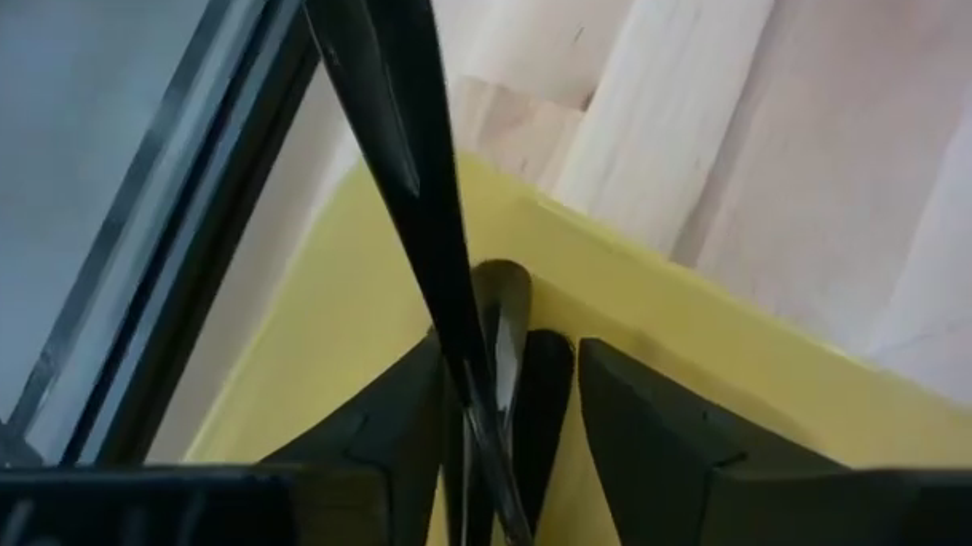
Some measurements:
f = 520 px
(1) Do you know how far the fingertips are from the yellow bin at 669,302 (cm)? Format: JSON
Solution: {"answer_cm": 5.4}
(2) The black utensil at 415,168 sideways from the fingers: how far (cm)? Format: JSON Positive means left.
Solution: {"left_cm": 1.6}
